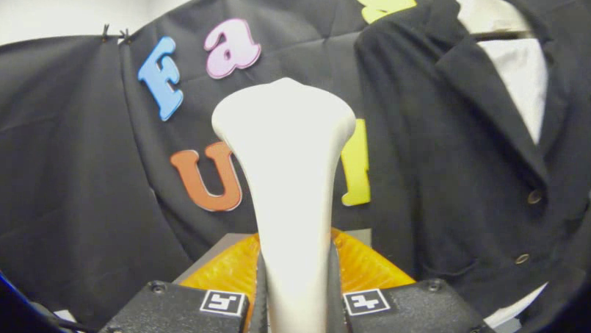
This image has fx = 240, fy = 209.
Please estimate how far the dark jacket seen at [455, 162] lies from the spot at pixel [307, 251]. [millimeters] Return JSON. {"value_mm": 194}
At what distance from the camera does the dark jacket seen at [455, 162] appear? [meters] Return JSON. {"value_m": 0.207}
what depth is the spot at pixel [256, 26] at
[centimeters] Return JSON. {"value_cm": 59.9}
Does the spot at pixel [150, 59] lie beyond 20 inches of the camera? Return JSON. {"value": true}
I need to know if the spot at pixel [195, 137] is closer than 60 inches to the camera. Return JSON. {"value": true}
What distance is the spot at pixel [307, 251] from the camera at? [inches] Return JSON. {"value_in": 4.3}
